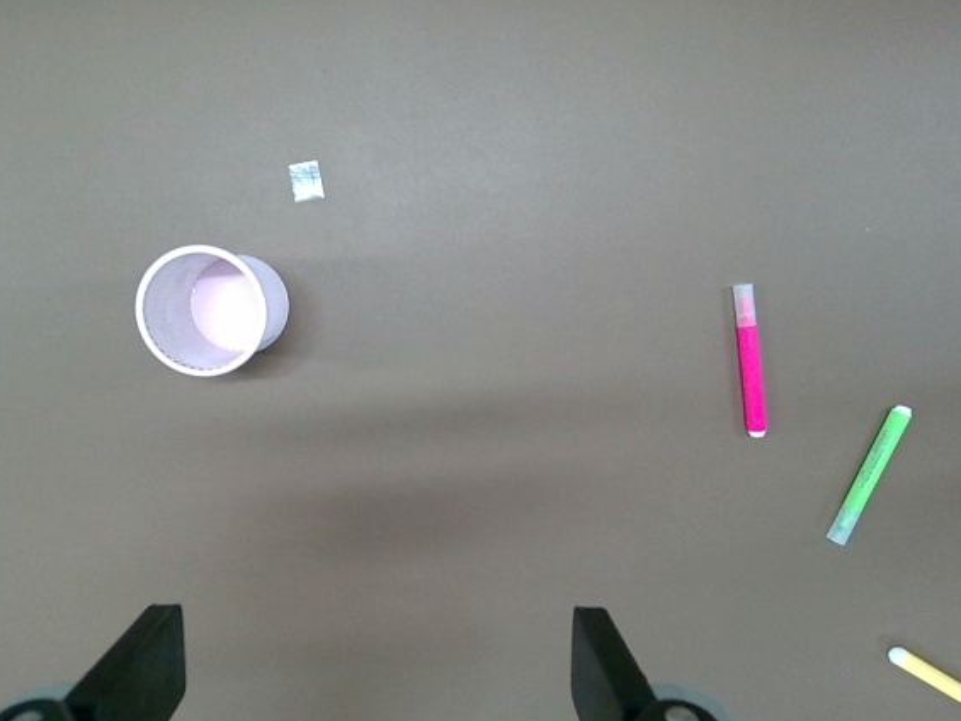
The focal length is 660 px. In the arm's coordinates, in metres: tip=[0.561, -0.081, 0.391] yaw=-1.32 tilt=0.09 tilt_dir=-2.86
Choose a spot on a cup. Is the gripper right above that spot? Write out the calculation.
Cup: at (210, 305)
Going straight down, the gripper lands at: (408, 364)
Gap right in the picture ≈ -0.165 m
Gap up in the picture ≈ 0.055 m
Picture right, in the arm's axes = (cos(yaw), sin(yaw)) = (cos(-1.32), sin(-1.32)) = (0.248, -0.969)
Picture up, in the arm's axes = (-sin(yaw), cos(yaw)) = (0.969, 0.248)
Move = gap right * picture right + gap up * picture up = -0.165 * (0.248, -0.969) + 0.055 * (0.969, 0.248) = (0.012, 0.174) m
Goal = tip + move = (0.561, -0.081) + (0.012, 0.174) = (0.573, 0.093) m
Length of the move = sqrt(0.012^2 + 0.174^2) = 0.174 m
Lined up (within 0.02 m)? 0.174 >= 0.02, so no
